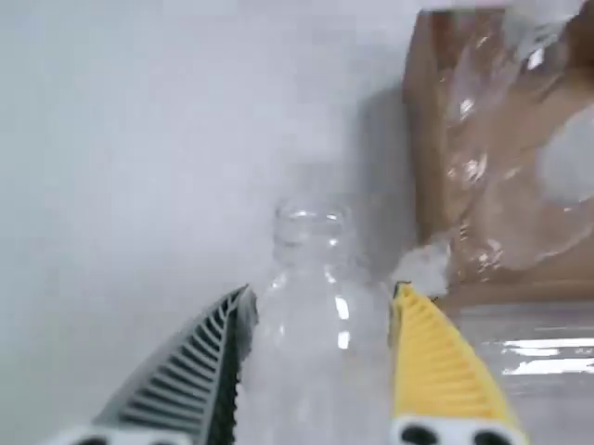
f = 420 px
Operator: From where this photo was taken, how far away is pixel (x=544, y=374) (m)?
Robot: approx. 0.208 metres
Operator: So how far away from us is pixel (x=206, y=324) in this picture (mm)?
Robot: approx. 109 millimetres
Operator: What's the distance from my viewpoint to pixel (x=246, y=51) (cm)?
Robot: approx. 29.5 centimetres
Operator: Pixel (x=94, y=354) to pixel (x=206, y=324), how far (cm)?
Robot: approx. 15.0 centimetres
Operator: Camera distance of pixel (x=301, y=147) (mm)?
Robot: approx. 265 millimetres
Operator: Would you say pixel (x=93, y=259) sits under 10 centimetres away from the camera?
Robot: no
